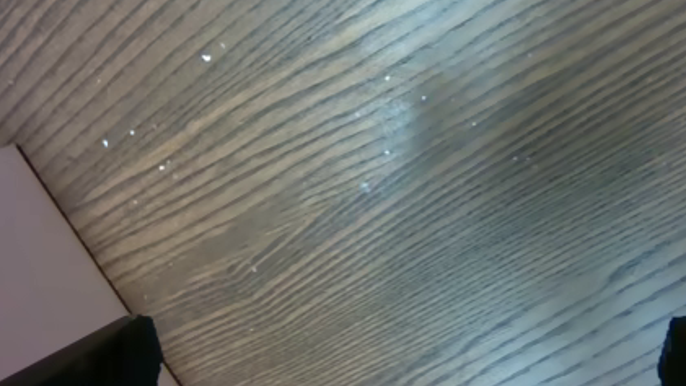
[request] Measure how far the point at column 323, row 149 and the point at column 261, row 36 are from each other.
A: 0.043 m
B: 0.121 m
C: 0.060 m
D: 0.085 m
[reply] C: 0.060 m
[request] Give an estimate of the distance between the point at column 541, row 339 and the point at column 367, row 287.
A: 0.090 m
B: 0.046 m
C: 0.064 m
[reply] A: 0.090 m
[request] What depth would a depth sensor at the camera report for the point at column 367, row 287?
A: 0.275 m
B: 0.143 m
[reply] A: 0.275 m
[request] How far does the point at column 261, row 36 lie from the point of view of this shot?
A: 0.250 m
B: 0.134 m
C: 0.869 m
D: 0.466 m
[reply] A: 0.250 m
